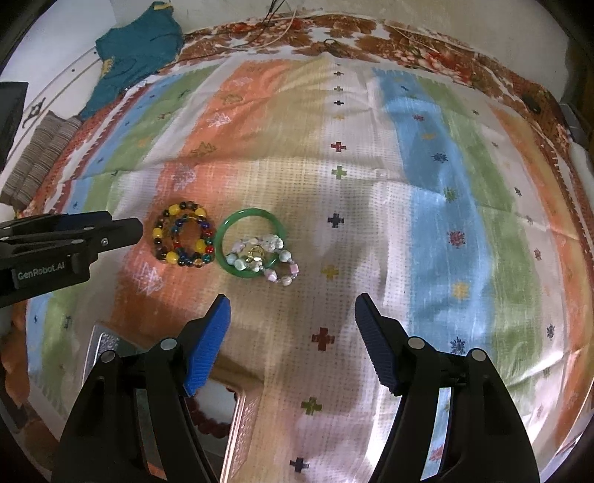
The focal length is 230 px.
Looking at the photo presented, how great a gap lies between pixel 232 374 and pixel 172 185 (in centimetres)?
23.4

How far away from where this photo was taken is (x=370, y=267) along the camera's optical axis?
7.93 inches

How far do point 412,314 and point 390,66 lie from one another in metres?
0.568

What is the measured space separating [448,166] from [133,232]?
0.349 meters

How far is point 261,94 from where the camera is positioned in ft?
1.127

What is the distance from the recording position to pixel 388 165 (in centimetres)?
25.3

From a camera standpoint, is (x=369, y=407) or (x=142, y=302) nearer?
(x=369, y=407)

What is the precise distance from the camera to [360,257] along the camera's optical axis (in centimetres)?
20.6

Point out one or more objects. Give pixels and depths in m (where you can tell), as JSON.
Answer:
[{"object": "red bead bracelet", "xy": [212, 422]}, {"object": "metal tin", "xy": [238, 420], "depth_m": 0.103}]

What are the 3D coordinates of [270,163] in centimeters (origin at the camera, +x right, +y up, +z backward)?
(-3.0, 9.1, -24.8)

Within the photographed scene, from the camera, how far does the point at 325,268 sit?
0.675 ft

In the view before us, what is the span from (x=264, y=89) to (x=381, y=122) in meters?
0.222

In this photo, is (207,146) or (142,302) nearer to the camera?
(142,302)

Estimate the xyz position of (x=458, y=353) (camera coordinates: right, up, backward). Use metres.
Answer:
(0.158, -0.107, -0.161)

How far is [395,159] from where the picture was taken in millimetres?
259

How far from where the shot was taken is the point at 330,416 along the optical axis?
0.460 feet

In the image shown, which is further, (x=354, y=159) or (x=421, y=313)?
(x=354, y=159)

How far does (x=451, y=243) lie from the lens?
8.15 inches
